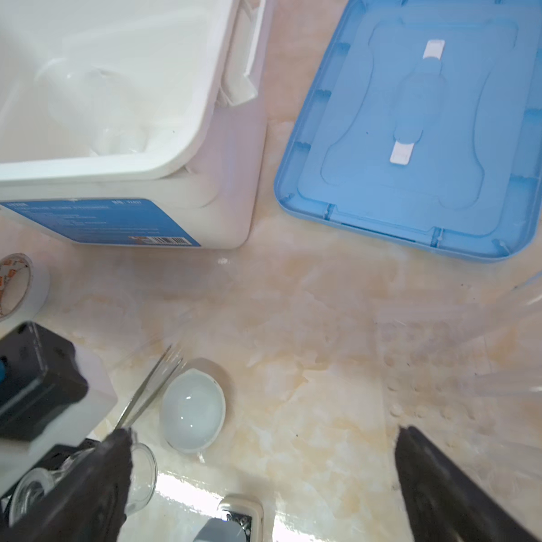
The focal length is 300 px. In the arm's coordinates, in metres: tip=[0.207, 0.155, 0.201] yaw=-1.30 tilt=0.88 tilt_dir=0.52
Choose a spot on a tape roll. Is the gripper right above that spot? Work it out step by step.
Tape roll: pixel (38, 292)
Going straight down, the gripper lands at: (321, 416)
Error right in the picture ≈ -0.346 m
Error up in the picture ≈ 0.134 m
Picture right, in the arm's axes = (cos(yaw), sin(yaw)) = (cos(-1.30), sin(-1.30)) = (0.267, -0.964)
Picture up, in the arm's axes = (-sin(yaw), cos(yaw)) = (0.964, 0.267)
Move = error right × picture right + error up × picture up = -0.346 × (0.267, -0.964) + 0.134 × (0.964, 0.267) = (0.037, 0.369) m
New position = tip + move = (0.207, 0.155) + (0.037, 0.369) = (0.244, 0.524) m
Distance to move = √(0.037² + 0.369²) = 0.371 m
Lined up (within 0.02 m)? 0.371 ≥ 0.02, so no
